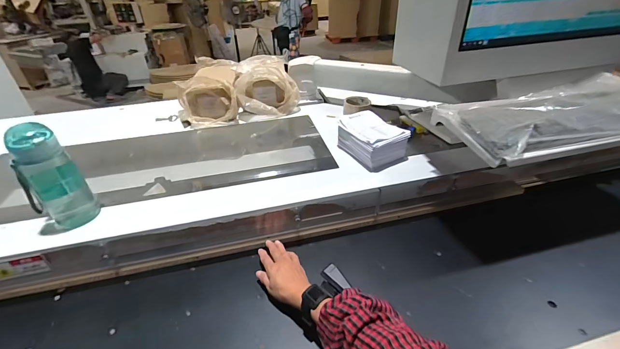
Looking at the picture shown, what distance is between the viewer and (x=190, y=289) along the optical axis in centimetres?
58.6

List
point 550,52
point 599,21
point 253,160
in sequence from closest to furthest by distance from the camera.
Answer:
point 599,21, point 550,52, point 253,160

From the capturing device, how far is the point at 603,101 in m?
0.556

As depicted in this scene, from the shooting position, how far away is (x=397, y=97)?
106.5 cm

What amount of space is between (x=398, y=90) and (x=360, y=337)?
91.3cm

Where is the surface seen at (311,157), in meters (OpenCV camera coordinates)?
(0.004, -0.058, 0.996)

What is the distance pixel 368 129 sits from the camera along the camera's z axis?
0.737 metres

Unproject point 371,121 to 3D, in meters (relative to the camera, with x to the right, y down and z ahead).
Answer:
(0.157, -0.135, 0.754)

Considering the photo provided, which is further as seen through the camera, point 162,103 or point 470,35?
point 162,103

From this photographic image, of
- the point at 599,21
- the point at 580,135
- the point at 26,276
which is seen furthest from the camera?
the point at 599,21

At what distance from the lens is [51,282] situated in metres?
0.580

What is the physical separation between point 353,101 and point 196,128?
503mm

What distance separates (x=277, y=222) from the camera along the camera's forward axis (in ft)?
2.223

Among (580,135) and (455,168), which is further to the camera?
(455,168)

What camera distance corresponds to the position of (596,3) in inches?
23.12

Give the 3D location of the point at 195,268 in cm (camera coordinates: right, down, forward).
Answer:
(-24.2, 19.9, 62.8)

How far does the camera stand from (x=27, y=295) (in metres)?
0.578

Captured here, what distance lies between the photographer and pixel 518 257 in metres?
0.962

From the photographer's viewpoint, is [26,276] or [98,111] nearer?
[26,276]

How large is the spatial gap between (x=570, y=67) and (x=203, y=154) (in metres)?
0.993

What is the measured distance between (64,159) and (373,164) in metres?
0.619

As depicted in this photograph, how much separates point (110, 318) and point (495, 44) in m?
0.903

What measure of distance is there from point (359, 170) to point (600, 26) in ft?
1.934
